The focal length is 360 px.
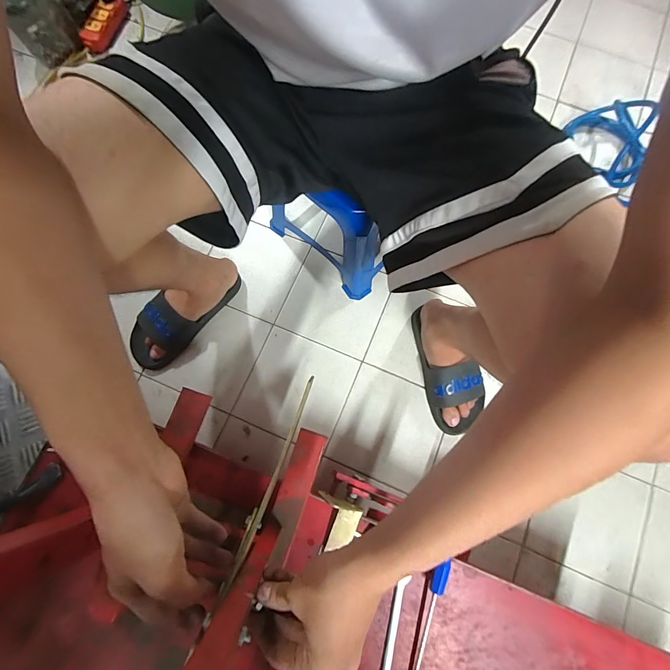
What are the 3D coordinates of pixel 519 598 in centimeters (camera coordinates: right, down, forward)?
(24.4, 34.8, 47.2)

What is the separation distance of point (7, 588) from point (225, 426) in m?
0.444

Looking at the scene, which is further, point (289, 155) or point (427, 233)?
point (289, 155)

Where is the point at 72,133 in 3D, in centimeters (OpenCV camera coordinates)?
(-20.0, -15.4, 27.2)

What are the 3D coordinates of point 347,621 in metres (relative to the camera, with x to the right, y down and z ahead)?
(0.009, 0.202, 0.251)

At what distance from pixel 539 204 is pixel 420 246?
124 mm

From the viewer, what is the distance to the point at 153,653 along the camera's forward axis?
1.466 feet

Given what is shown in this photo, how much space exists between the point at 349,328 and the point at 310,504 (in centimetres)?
36.2

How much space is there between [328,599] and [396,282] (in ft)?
1.096

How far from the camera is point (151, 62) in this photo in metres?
0.316

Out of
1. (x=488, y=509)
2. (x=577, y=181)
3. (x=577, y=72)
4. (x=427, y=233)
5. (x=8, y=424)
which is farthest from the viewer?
(x=577, y=72)

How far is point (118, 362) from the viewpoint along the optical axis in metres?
0.238

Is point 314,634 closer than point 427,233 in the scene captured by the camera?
Yes

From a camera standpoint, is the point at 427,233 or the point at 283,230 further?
the point at 283,230

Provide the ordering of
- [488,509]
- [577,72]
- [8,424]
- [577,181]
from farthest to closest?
[577,72] > [8,424] > [577,181] > [488,509]

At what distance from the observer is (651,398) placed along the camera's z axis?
179 millimetres

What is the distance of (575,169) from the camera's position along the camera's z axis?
29.7 centimetres

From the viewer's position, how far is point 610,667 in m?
0.444

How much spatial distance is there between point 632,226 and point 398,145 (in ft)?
0.823

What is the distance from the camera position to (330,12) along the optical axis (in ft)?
0.627

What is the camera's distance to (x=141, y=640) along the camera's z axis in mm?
451

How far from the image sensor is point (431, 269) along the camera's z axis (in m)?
0.395

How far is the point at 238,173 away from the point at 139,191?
11.6 cm
